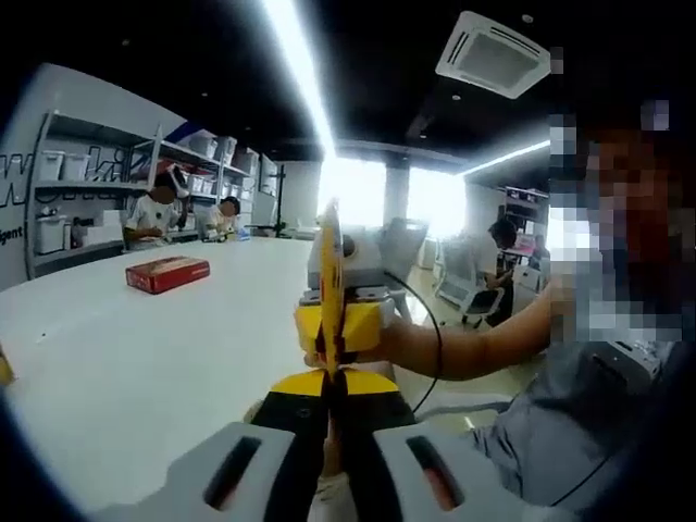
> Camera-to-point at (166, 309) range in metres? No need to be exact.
Roughly 0.4m.
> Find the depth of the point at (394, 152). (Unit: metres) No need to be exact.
Roughly 4.7m.
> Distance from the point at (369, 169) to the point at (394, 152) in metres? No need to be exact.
Roughly 0.7m.
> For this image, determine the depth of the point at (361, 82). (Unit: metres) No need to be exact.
Roughly 2.2m.
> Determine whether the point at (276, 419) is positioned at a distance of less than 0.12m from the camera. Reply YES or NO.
YES.
